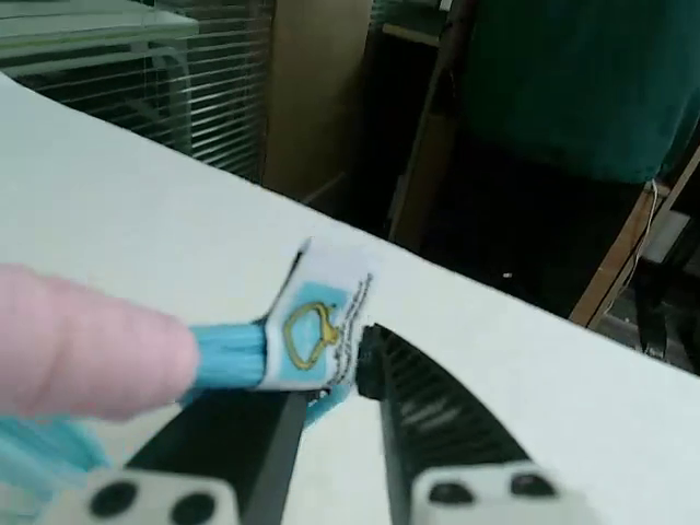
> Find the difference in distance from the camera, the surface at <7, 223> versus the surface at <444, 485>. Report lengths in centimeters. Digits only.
23.2
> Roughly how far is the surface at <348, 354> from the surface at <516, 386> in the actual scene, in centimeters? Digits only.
19.9
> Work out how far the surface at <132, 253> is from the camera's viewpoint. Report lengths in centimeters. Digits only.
31.1
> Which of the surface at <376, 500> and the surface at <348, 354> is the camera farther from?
surface at <376, 500>
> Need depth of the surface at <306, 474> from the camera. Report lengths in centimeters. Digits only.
22.2
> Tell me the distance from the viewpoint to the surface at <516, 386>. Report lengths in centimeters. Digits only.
29.2
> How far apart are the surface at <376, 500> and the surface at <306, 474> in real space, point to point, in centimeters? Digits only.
3.3
